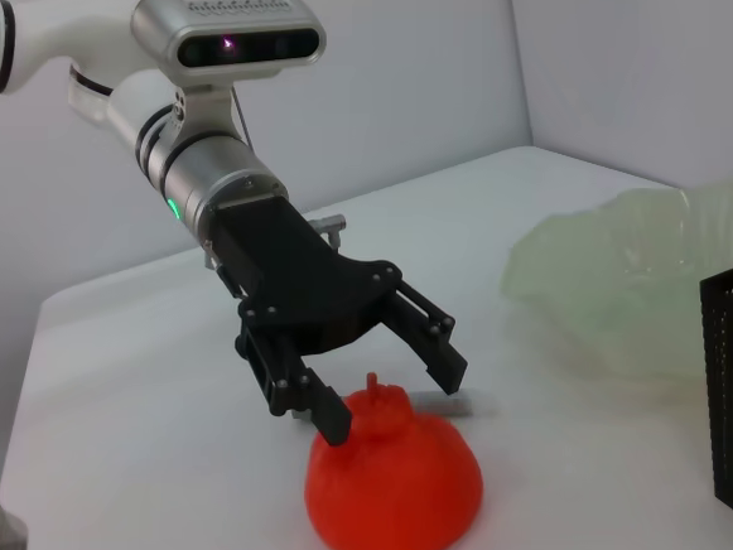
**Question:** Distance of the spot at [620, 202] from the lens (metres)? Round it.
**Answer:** Depth: 0.56 m.

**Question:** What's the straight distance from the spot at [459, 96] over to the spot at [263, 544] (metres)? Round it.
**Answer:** That's roughly 0.67 m.

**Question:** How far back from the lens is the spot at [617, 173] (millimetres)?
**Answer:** I'd estimate 797 mm.

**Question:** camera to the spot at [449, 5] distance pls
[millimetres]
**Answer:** 889 mm.

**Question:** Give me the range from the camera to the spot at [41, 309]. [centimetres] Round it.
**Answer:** Roughly 86 cm.

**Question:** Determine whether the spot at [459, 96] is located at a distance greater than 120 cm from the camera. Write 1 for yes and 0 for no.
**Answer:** 0

